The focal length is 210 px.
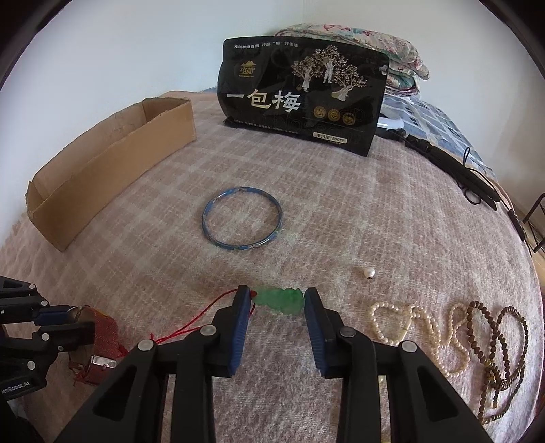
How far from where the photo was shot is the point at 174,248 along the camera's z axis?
0.155 metres

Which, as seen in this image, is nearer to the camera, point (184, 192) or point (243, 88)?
point (184, 192)

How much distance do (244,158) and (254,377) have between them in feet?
0.728

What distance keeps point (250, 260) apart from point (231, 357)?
0.289ft

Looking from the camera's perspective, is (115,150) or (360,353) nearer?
(360,353)

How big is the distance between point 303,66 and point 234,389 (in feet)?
1.095

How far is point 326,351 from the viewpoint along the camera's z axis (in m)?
0.071

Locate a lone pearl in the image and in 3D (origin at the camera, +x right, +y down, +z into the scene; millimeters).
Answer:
(368, 272), at (69, 26, 142)

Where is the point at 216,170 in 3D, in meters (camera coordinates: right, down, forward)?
(-0.065, -0.074, 0.221)

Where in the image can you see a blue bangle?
[242, 220]

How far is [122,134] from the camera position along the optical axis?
0.277 meters

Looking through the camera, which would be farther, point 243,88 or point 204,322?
point 243,88

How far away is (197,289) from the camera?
13.6cm

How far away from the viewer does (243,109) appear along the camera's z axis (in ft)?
0.873

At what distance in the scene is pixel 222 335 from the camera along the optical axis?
7.8cm

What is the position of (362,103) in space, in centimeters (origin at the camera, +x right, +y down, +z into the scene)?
(11.0, -16.7, 20.6)

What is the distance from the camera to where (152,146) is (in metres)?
0.209

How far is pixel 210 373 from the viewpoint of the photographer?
0.203 ft

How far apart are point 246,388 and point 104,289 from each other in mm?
137

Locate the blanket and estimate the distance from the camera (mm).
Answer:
(307,211), 183 mm

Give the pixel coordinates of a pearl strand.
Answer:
(409, 324)
